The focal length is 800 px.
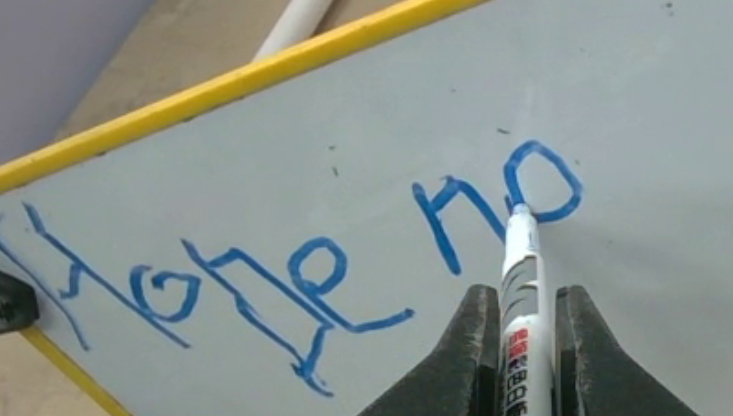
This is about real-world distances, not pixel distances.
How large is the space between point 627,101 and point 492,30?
37 millimetres

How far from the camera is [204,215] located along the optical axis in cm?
22.4

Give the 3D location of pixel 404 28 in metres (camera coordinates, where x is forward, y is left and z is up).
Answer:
(0.185, -0.009, 0.041)

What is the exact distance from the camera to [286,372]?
0.26 metres

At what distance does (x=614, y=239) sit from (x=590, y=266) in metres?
0.01

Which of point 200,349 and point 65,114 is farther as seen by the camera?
point 65,114

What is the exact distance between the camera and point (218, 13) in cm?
71.7

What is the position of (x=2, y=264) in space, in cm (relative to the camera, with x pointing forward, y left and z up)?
(24.9, 10.0, -1.6)

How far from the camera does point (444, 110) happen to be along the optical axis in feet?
0.64

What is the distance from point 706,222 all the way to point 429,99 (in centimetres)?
7.9

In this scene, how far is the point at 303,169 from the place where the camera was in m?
0.21

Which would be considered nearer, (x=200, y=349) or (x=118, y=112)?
(x=200, y=349)

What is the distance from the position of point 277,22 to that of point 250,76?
1.354 ft

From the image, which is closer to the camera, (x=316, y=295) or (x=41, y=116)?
(x=316, y=295)

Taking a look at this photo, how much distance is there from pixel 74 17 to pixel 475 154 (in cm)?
64.7

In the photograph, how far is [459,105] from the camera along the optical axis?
0.634ft

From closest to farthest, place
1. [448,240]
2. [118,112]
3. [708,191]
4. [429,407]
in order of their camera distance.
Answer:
[429,407] < [708,191] < [448,240] < [118,112]

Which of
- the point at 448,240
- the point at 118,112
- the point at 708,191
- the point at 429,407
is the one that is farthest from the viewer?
the point at 118,112

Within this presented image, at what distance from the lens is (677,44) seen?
0.17 meters

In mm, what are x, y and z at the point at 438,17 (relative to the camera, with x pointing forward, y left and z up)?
(181, -17, 43)

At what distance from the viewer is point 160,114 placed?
21.0 centimetres

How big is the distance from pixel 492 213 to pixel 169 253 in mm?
90

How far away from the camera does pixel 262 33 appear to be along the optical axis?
2.164ft
